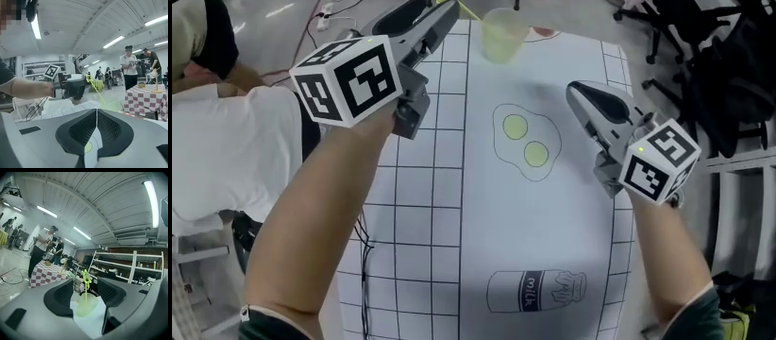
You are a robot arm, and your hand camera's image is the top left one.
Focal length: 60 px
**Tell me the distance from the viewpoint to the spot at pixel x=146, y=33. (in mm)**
1572

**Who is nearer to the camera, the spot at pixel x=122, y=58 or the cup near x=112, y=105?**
cup near x=112, y=105

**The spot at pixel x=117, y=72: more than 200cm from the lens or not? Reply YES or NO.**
YES

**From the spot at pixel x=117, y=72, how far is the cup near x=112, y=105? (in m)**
4.890

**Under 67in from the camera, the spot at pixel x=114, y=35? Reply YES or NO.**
NO

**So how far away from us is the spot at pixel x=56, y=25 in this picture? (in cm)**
170.8

